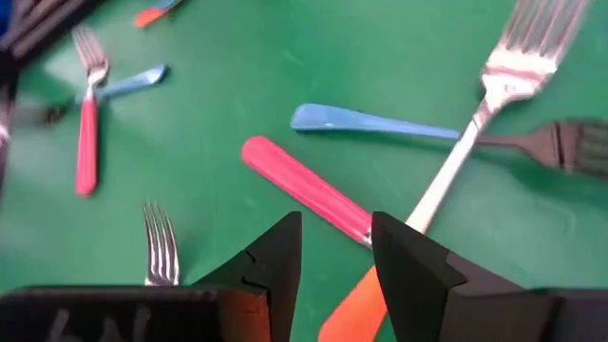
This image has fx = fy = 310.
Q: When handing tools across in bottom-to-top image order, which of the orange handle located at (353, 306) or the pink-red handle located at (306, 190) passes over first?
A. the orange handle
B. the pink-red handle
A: A.
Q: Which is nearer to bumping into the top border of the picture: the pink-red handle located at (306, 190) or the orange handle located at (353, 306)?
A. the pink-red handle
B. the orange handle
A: A.
